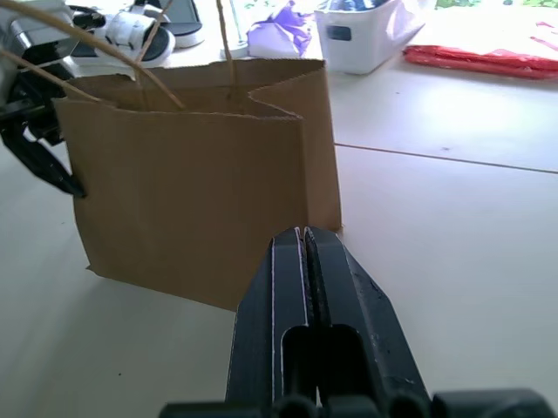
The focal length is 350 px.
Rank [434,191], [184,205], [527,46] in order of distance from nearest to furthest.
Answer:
[184,205], [434,191], [527,46]

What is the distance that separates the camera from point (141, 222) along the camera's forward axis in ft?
0.76

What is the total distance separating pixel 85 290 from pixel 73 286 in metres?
0.01

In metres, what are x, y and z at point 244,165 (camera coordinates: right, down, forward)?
(-0.015, -0.021, 0.166)

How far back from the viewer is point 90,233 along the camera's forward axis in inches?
10.39

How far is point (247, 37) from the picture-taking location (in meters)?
0.58

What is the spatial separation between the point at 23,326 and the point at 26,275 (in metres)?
0.06

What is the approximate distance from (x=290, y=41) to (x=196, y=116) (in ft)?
1.50

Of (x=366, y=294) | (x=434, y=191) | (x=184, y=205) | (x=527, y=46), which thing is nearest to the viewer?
(x=366, y=294)

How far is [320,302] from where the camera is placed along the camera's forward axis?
0.07 metres

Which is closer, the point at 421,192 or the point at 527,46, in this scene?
the point at 421,192

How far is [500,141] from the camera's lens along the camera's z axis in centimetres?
33.0

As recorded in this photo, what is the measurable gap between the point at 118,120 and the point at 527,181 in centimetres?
31.7

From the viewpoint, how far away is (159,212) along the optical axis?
0.21m

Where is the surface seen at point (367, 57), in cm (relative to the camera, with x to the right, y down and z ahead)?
(12.9, -21.2, 47.5)

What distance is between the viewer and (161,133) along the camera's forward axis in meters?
0.18

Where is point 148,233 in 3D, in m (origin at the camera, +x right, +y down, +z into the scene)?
(-0.085, 0.017, 0.232)

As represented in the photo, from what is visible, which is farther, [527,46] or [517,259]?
[527,46]

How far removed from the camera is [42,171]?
0.790ft

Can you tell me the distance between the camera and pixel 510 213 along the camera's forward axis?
264mm

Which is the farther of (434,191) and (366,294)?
(434,191)

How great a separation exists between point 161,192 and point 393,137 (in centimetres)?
25.9

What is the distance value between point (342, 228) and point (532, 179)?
0.17m
